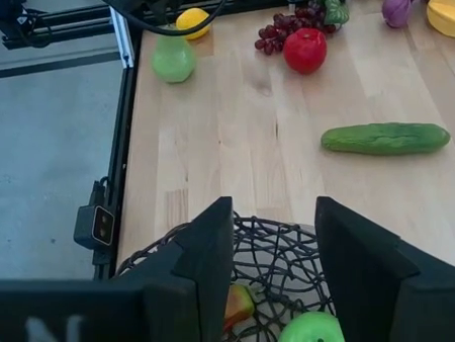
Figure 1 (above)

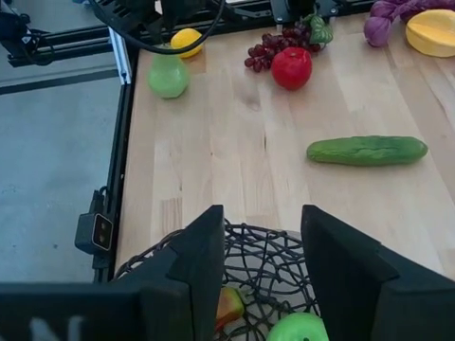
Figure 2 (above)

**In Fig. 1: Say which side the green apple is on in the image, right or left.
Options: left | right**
right

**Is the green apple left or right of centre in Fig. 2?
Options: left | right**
right

